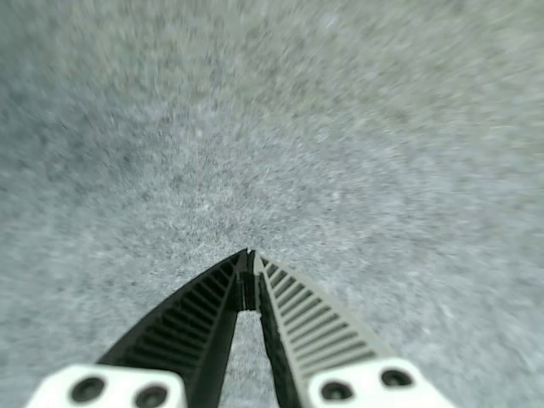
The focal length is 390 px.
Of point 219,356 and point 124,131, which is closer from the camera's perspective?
point 219,356

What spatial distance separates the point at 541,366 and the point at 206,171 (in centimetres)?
20.6

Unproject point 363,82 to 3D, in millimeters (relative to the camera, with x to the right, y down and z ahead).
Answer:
(49, -59, 193)

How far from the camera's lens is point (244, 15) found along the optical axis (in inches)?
7.39

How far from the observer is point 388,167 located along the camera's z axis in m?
0.195

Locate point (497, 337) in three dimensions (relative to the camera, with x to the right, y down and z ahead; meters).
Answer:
(0.123, 0.073, 0.206)

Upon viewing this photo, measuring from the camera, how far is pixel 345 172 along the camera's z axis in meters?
0.195

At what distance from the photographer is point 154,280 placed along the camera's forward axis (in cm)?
18.9

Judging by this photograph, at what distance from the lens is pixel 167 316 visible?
0.095 metres

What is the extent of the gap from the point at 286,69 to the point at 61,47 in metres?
0.106

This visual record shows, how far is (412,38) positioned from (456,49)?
0.92 inches

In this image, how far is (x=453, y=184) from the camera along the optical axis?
19.7 cm

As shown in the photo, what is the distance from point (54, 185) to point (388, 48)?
0.576 ft

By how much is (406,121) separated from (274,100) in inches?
2.63

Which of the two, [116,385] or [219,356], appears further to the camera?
[219,356]

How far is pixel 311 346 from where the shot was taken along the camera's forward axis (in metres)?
0.086

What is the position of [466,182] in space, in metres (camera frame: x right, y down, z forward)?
(0.102, -0.009, 0.197)

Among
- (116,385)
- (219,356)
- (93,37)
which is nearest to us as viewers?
(116,385)

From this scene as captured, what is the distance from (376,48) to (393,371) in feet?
0.539

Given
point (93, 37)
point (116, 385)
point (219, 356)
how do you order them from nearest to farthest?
point (116, 385) → point (219, 356) → point (93, 37)

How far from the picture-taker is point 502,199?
0.653ft

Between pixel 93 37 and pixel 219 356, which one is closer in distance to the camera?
pixel 219 356

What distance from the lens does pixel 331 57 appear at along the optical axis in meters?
0.191
